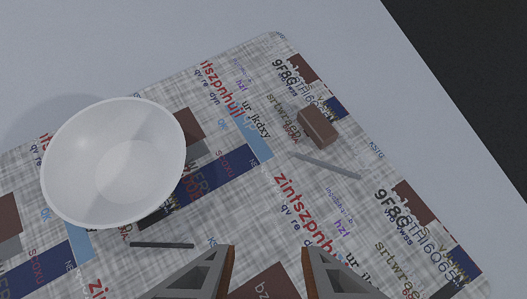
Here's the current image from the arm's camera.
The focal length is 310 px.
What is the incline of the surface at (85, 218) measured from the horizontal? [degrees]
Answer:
64 deg
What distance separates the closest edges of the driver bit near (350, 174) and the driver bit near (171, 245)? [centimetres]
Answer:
11.9 cm
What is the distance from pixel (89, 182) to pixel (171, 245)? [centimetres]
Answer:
9.6 cm
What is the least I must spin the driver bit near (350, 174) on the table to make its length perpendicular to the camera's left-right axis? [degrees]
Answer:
68 deg
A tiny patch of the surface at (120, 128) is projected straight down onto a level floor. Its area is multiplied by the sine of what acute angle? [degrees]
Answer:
47 deg
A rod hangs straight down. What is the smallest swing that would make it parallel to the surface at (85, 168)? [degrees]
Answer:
53 deg
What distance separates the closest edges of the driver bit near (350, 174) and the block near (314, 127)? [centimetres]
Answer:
1.0 cm
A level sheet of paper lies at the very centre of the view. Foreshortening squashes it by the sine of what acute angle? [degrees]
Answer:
65 deg
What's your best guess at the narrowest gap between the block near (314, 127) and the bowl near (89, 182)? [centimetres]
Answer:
10.9 cm
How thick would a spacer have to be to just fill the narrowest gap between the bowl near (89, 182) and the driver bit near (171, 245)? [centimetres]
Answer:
2.1 cm
